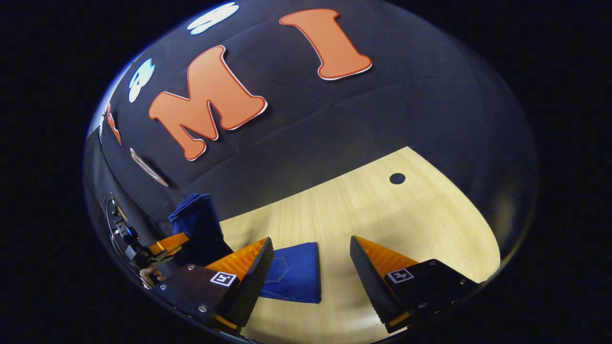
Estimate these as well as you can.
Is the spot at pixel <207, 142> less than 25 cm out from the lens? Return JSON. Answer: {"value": false}
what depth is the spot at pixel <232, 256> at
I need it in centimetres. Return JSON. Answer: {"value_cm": 9.6}
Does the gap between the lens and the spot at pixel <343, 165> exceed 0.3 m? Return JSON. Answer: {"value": true}
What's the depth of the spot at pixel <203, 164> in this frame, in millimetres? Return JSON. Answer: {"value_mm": 386}
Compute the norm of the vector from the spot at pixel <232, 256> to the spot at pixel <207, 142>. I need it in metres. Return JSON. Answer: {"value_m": 0.394}
